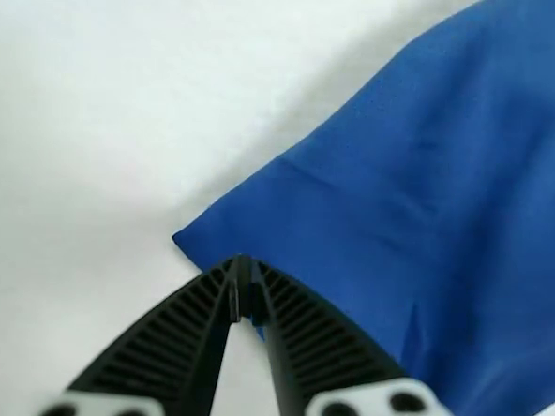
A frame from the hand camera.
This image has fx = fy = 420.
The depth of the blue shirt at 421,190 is 169 mm.
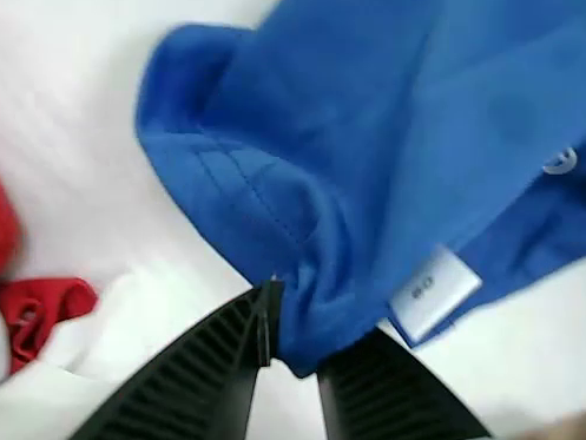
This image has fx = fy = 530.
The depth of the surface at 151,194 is 214 mm.
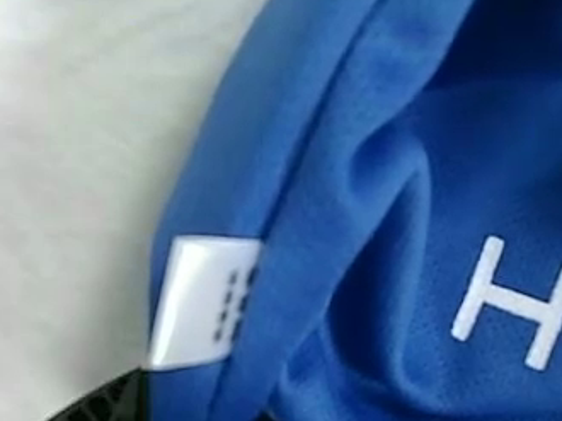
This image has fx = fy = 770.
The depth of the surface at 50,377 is 151 mm.
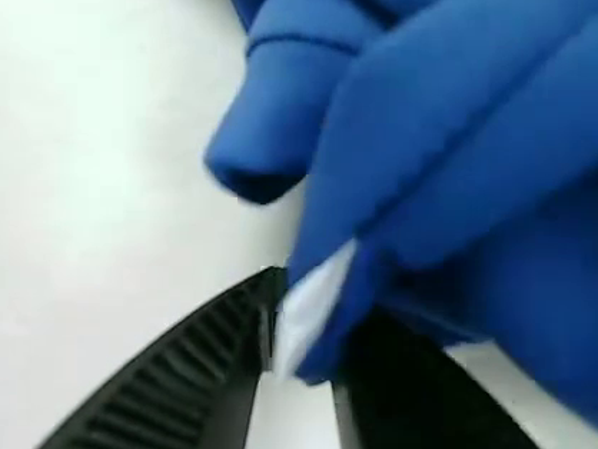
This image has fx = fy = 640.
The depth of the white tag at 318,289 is 113 mm.
